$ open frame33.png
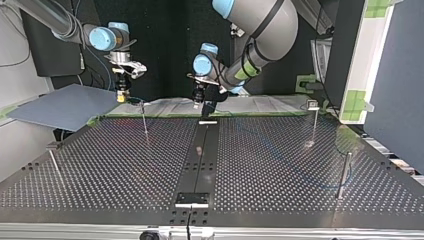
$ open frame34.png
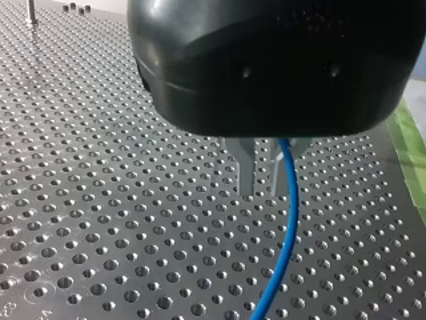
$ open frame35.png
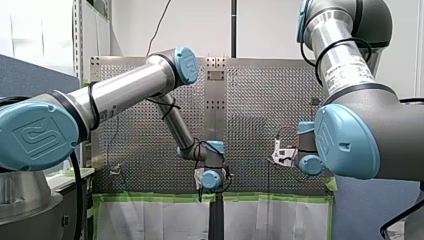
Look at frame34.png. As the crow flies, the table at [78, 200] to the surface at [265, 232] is 0.14 m.
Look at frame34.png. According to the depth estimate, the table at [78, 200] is 0.31 m from the camera.
